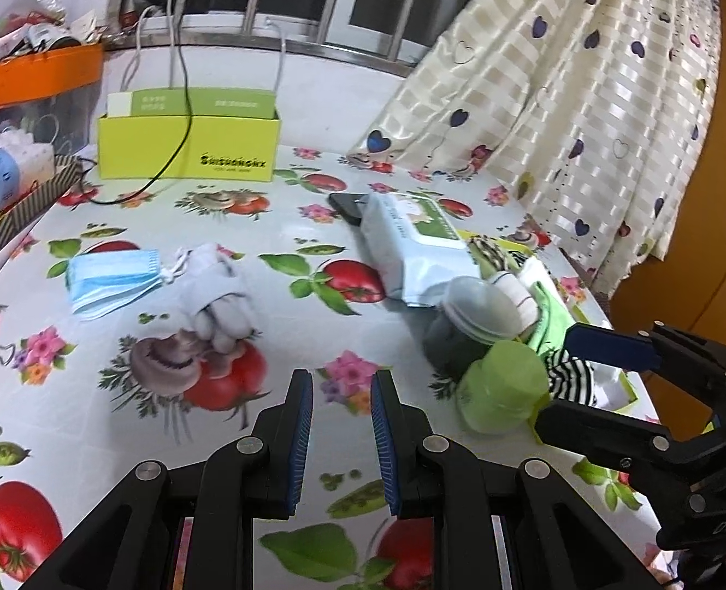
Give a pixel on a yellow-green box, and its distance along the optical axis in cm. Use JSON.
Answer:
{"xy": [188, 147], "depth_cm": 38.4}

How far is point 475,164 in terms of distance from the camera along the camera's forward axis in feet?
2.220

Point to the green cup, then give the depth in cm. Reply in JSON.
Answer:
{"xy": [502, 388], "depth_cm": 19.7}

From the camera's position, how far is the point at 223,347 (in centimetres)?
21.9

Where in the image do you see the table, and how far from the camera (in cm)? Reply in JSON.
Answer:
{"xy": [122, 448], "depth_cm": 14.5}

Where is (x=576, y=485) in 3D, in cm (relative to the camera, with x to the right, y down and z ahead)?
(18.2, 15.8, 20.6)

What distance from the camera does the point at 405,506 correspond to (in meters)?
0.066

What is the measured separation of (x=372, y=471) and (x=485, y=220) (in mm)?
515

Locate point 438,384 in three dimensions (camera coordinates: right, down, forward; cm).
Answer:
(6.1, 7.1, 25.8)

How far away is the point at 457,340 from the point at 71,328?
30.3 cm

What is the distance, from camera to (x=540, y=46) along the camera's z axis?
456mm

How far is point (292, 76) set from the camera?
514 mm

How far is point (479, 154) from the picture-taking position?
0.661 m

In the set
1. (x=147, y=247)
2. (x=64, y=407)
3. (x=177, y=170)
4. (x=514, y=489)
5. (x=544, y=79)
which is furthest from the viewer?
(x=544, y=79)

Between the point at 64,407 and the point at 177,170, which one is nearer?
the point at 64,407

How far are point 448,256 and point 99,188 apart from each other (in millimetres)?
454

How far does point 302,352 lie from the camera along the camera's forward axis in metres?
0.245

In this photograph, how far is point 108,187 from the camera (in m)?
0.345

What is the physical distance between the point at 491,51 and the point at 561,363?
555mm

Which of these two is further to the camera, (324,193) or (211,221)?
(324,193)
